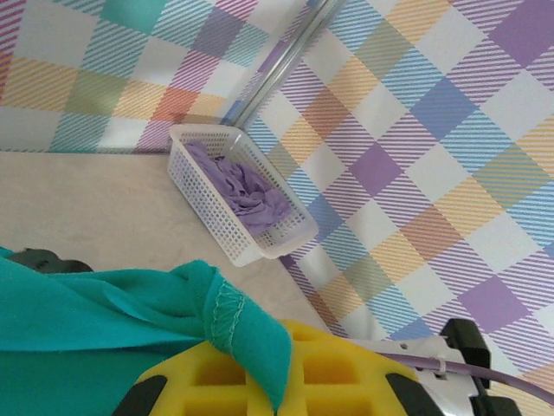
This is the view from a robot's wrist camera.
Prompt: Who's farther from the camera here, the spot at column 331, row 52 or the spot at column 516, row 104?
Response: The spot at column 331, row 52.

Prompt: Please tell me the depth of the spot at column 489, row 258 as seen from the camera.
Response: Approx. 64.7 cm.

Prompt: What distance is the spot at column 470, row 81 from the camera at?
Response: Approx. 62.5 cm.

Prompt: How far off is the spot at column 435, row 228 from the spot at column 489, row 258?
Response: Approx. 10.9 cm.

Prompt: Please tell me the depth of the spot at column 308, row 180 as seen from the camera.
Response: Approx. 83.8 cm.

